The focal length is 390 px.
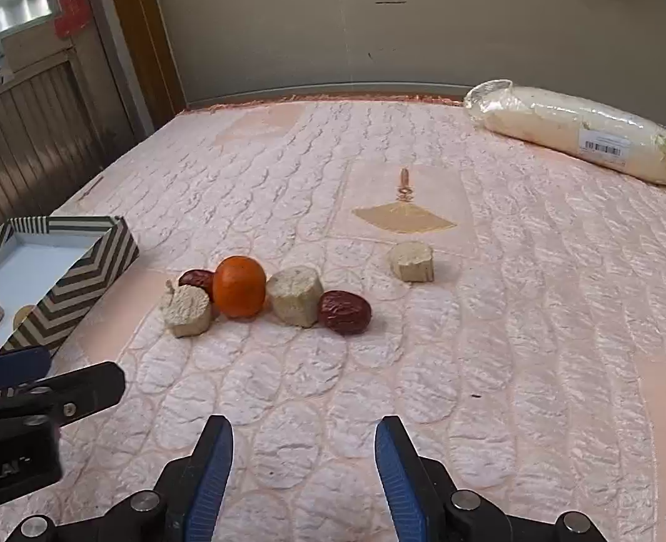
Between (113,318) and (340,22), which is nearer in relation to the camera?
(113,318)

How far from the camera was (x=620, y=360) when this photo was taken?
16.6 cm

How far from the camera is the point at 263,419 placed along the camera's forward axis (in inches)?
6.42

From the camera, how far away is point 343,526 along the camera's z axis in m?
0.12

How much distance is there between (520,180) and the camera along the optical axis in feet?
1.05

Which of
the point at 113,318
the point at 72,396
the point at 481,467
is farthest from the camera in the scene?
the point at 113,318

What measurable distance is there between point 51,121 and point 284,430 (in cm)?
65.6

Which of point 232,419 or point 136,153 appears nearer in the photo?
point 232,419

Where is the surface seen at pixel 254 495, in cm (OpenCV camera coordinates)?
(-3.1, 9.0, 13.4)

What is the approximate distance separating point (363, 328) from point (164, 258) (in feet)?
0.54

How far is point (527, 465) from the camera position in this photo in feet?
0.44

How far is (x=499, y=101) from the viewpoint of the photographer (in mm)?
368

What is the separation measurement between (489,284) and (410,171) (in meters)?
0.15

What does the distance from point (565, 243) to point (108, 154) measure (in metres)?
0.74

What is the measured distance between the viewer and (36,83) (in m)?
0.44

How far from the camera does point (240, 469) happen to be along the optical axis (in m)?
0.14

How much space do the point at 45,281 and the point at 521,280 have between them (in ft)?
1.22

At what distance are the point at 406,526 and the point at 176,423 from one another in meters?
0.13

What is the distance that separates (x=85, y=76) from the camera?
540 mm

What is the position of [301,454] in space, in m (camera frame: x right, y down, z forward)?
(-0.013, 0.077, 0.149)

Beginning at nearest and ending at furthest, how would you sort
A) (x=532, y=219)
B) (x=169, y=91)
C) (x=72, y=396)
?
1. (x=72, y=396)
2. (x=532, y=219)
3. (x=169, y=91)

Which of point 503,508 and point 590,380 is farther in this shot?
point 590,380

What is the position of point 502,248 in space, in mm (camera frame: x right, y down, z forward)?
(116, -18, 246)
